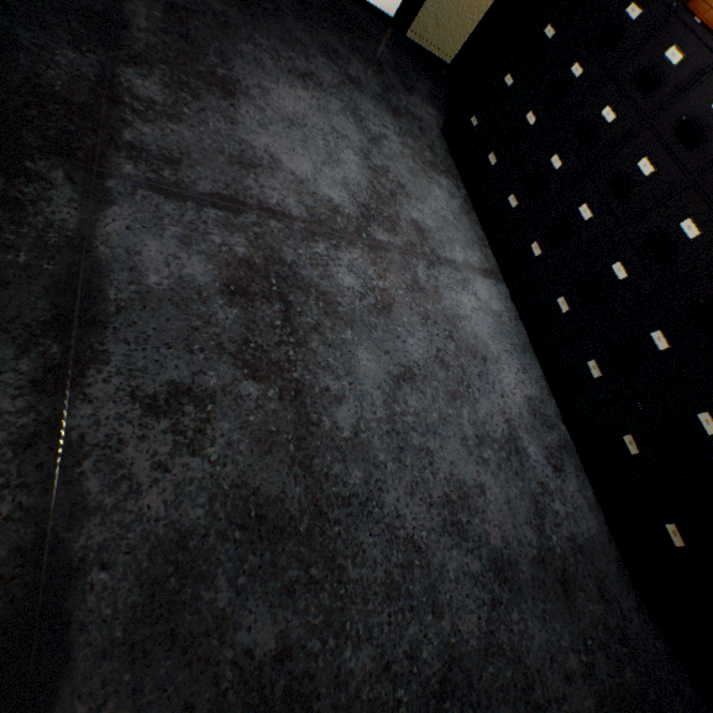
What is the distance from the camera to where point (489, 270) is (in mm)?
2490

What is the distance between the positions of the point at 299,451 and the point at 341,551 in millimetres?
322

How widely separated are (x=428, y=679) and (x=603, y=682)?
0.84 metres

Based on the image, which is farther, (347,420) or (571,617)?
(571,617)

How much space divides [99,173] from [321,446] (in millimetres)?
1200

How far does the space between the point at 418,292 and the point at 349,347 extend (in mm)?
605

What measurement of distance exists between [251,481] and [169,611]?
343mm

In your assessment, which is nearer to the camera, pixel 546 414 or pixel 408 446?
pixel 408 446

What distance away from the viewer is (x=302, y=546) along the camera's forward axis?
115 centimetres

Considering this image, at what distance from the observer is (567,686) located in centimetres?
141

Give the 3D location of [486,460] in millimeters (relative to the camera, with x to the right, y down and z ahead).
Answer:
(559, 444, 1705)

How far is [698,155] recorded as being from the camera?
1703 mm

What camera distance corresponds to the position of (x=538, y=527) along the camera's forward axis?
66.5 inches

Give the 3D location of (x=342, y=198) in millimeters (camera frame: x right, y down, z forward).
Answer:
(-68, -814, 2010)

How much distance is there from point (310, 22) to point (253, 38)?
2.53 ft

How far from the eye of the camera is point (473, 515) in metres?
1.53

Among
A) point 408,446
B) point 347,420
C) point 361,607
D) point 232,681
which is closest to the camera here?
point 232,681

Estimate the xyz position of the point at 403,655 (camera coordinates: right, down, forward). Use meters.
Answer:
(0.14, 0.86, 1.17)

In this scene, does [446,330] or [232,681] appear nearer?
[232,681]

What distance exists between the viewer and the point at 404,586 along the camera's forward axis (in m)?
1.26

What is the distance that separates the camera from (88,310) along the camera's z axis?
1.13 meters

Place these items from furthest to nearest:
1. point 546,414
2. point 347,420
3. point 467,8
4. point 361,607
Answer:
point 467,8 > point 546,414 > point 347,420 > point 361,607

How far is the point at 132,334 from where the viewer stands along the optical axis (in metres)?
1.17
